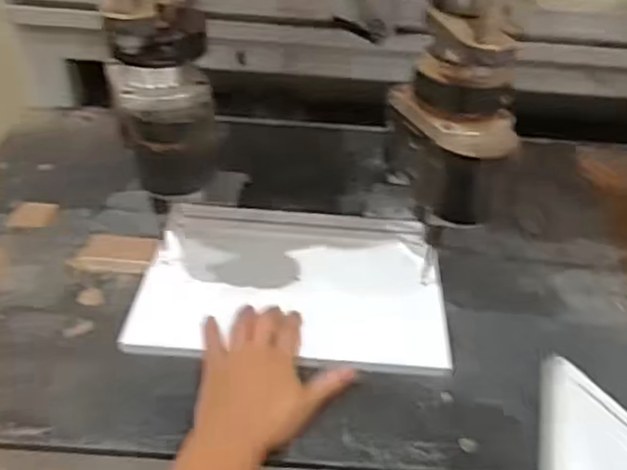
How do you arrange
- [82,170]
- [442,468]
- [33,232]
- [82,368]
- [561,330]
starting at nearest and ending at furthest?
[442,468] < [82,368] < [561,330] < [33,232] < [82,170]

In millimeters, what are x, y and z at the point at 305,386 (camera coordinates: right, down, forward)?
(-7, 124, 543)

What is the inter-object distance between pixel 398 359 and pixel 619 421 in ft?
0.683

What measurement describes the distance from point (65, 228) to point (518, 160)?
0.568m

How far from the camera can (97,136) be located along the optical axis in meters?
0.877

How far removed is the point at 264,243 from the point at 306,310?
0.333 feet

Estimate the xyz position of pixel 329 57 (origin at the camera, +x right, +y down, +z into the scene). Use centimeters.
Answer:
(2.2, -24.2, 90.5)

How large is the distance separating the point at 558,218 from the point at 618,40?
0.239 m

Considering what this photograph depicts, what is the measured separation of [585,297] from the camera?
673 millimetres

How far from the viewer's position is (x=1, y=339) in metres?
0.591

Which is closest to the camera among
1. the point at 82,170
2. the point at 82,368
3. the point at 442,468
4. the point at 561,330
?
the point at 442,468

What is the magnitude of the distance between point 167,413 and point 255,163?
41.0 centimetres

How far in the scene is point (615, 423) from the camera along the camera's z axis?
0.422m

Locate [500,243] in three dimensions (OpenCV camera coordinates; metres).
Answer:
(0.204, 0.010, 0.722)

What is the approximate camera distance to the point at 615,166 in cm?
86.7

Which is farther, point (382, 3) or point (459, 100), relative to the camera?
point (382, 3)

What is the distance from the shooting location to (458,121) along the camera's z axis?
1.837ft

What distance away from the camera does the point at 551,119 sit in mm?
1292

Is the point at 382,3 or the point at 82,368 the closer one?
the point at 82,368

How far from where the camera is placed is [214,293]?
0.633 m

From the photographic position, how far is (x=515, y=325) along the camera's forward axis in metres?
0.646

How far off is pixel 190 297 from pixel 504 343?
300 millimetres

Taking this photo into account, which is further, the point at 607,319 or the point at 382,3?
the point at 382,3
